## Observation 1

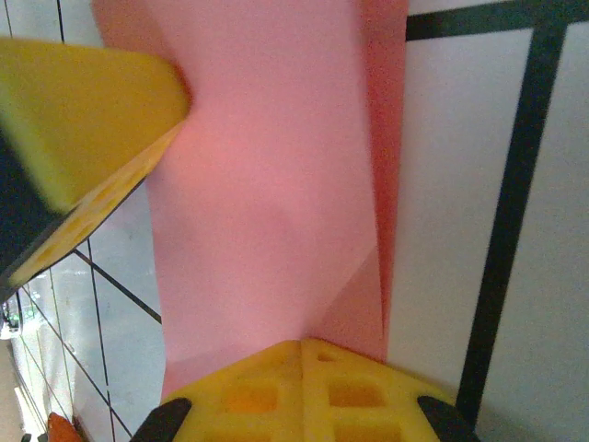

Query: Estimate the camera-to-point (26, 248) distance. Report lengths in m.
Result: 0.070 metres
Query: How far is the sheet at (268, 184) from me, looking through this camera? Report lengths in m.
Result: 0.087 metres
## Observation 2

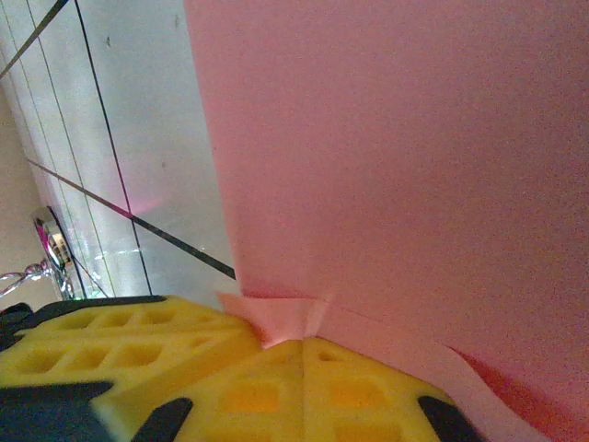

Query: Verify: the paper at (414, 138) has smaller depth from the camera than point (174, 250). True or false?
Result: true
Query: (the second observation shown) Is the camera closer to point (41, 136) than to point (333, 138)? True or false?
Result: false
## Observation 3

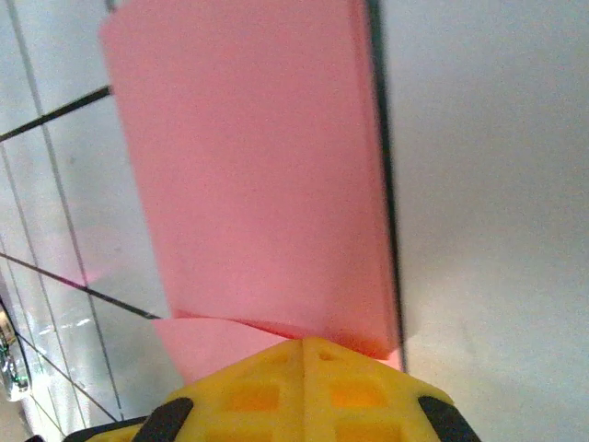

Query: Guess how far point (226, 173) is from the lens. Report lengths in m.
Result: 0.109 metres
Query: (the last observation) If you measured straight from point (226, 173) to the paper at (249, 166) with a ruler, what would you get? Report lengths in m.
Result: 0.011 metres
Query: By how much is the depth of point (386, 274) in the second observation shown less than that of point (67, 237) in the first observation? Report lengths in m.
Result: 0.026 metres
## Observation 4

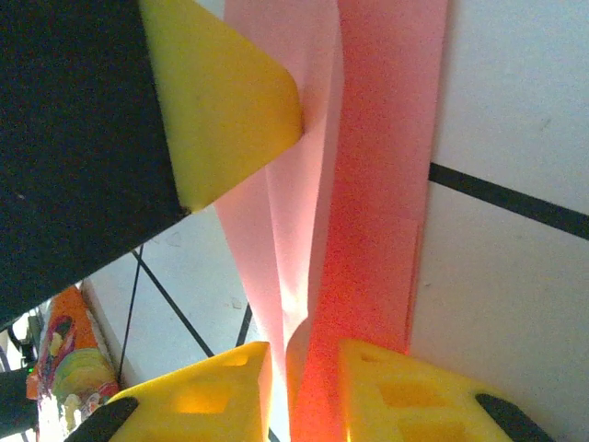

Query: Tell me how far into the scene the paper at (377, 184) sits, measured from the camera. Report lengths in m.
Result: 0.093 metres
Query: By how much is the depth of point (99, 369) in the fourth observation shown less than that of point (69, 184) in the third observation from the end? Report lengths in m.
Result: 0.073 metres
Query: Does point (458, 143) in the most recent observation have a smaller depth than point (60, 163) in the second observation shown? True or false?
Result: true
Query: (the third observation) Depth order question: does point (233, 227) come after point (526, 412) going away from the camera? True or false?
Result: true
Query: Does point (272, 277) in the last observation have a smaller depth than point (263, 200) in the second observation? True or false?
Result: false
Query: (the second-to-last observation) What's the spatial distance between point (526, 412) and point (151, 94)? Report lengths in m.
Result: 0.135 metres
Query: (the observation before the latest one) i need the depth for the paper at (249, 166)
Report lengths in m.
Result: 0.102 metres
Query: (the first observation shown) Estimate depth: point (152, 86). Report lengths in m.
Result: 0.084 metres
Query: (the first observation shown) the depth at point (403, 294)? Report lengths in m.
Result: 0.068 metres
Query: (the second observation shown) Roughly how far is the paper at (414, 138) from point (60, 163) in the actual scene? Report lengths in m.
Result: 0.324 metres
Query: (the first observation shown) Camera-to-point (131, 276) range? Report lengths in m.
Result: 0.160 metres
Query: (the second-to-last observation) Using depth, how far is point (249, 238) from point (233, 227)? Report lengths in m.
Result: 0.007 metres
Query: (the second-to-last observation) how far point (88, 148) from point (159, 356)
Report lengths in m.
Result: 0.104 metres
